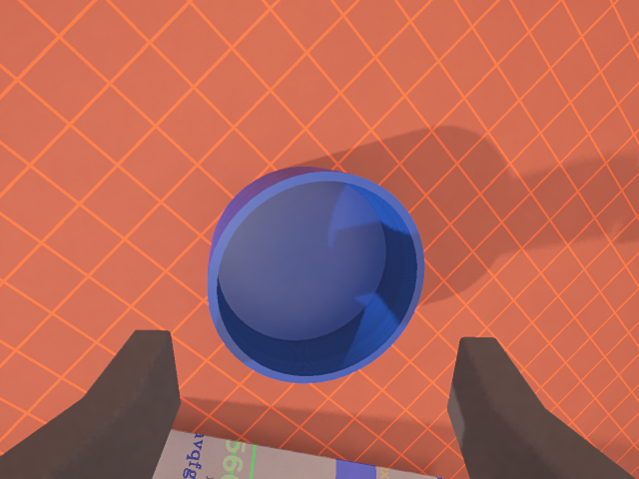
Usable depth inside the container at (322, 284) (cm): 2
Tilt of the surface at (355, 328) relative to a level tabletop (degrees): 86
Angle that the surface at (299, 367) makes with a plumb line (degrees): 3
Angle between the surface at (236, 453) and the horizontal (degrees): 50
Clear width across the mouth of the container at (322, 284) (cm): 6
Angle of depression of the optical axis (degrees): 67
